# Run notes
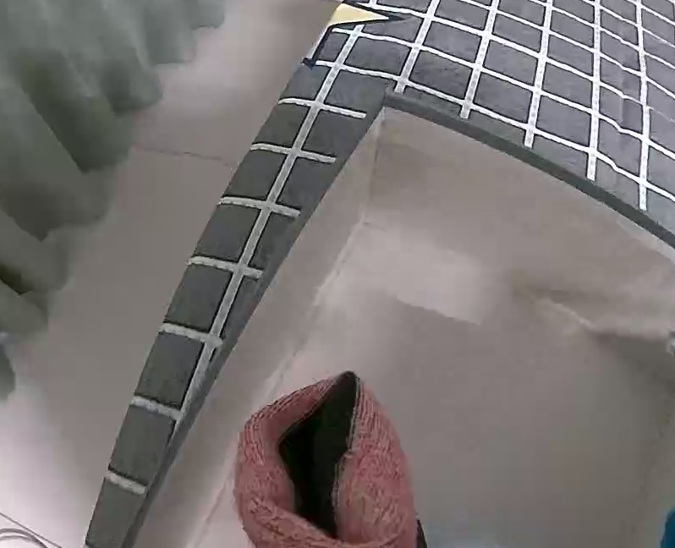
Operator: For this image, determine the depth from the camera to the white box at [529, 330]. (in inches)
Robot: ~9.8 in
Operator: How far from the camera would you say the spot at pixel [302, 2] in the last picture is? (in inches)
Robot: ~45.4 in
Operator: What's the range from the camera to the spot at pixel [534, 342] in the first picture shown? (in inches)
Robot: ~9.7 in
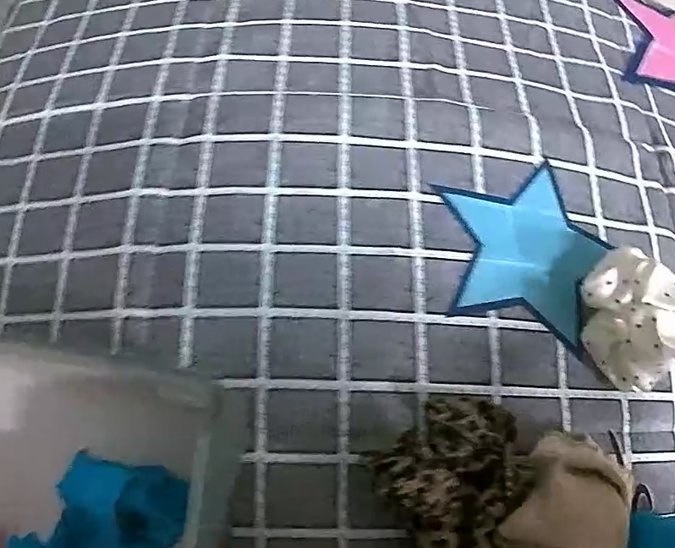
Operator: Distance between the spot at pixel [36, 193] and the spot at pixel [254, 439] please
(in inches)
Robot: ~8.6 in
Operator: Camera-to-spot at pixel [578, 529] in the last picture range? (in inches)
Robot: ~7.5 in
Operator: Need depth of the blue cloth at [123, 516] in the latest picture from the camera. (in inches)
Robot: ~7.1 in
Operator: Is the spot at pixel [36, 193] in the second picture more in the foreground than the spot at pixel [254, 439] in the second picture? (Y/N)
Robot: N
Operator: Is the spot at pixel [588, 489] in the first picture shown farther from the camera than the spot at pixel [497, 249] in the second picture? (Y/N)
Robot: N
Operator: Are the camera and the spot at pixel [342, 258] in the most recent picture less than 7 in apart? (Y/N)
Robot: N
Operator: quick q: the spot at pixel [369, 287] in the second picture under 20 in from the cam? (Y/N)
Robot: Y
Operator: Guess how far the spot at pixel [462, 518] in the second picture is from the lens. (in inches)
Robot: ~7.9 in
